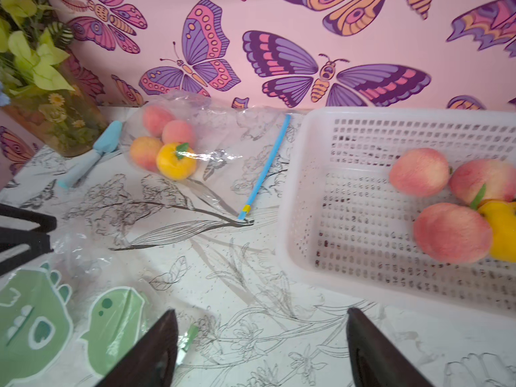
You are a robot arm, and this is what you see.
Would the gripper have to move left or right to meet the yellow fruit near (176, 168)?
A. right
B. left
B.
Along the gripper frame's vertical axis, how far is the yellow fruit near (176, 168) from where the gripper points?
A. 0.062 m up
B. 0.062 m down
B.
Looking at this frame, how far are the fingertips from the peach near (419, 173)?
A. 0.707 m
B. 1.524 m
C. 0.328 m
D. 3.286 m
C.
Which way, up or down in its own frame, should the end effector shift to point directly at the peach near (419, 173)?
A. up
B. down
B.
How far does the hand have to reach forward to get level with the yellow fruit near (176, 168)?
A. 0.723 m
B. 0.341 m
B.
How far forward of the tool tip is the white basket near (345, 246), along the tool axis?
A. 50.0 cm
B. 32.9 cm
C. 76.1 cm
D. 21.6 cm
D.
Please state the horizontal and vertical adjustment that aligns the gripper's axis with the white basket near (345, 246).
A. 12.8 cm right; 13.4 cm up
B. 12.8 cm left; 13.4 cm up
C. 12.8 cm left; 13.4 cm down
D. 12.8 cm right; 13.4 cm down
D.
